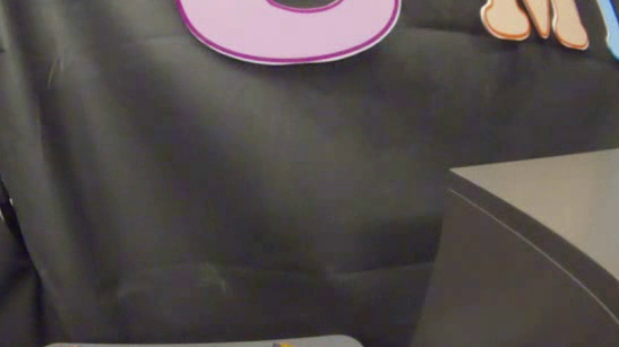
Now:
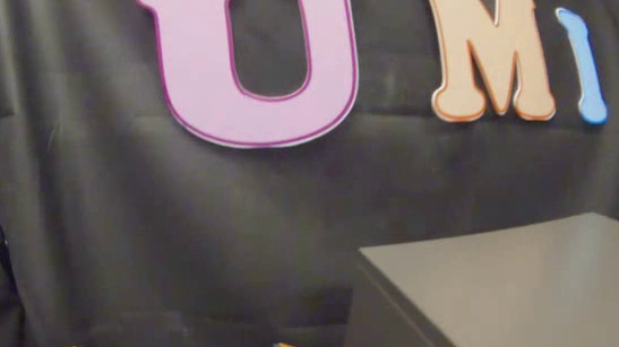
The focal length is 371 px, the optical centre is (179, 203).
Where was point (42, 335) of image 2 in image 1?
[62, 303]
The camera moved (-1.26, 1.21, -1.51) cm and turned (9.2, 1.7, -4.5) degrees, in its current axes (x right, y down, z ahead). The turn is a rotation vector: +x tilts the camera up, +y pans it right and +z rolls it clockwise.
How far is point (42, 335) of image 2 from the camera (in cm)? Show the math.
In image 1: (62, 303)
Lens distortion: too large to triangulate
Estimated depth ≈ 54.7 cm
